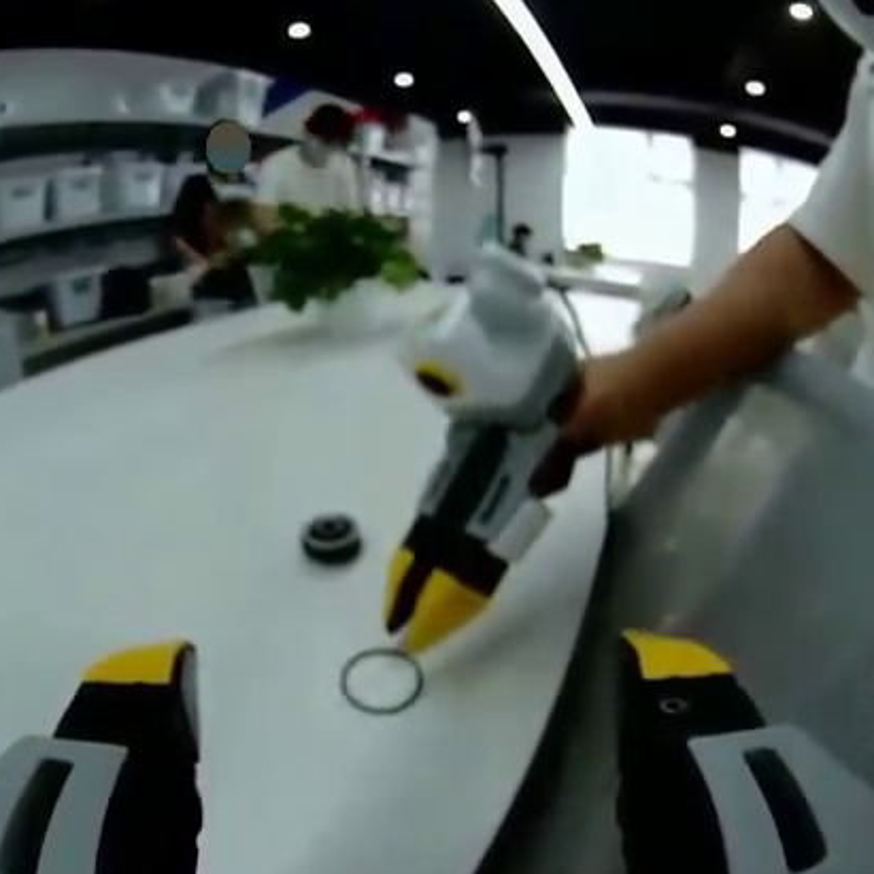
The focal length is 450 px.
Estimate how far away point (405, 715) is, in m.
0.200
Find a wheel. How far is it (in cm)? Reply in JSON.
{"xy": [332, 539], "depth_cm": 30.8}
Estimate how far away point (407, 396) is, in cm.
61.8
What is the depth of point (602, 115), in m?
3.855
